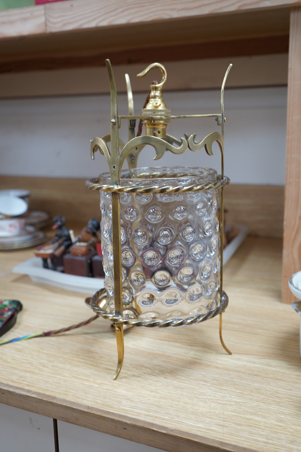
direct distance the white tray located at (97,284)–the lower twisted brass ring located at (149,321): 278 millimetres
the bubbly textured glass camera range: 698 millimetres
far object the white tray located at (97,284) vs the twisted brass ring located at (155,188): The white tray
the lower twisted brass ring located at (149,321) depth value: 681 millimetres
